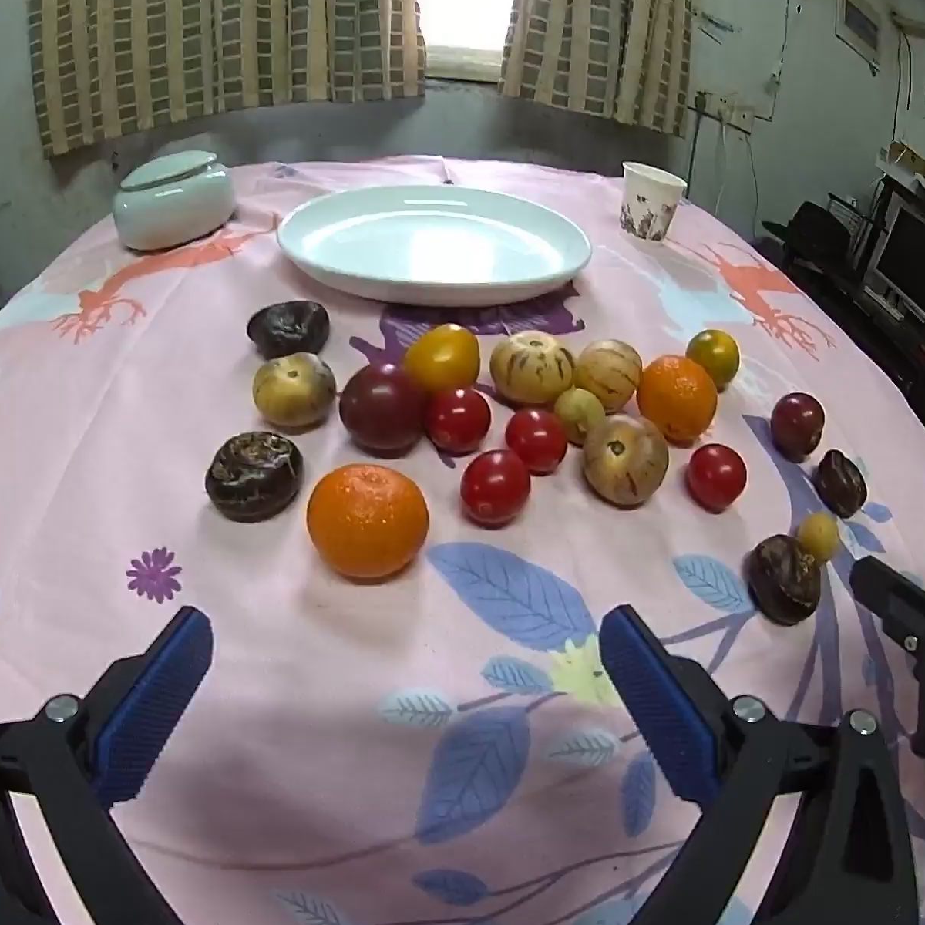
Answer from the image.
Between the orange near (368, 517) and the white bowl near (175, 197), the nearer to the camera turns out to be the orange.
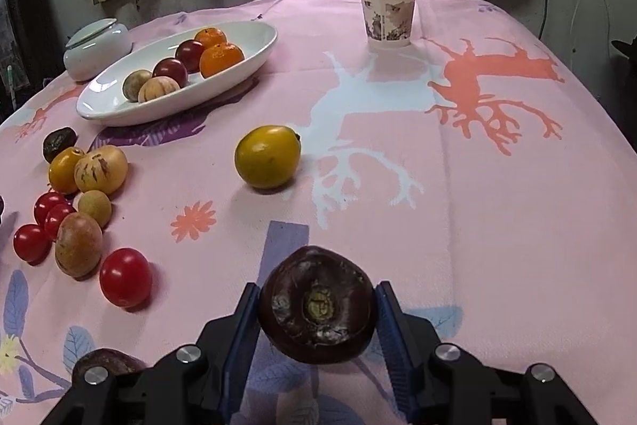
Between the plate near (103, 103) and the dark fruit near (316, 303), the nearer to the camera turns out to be the dark fruit.
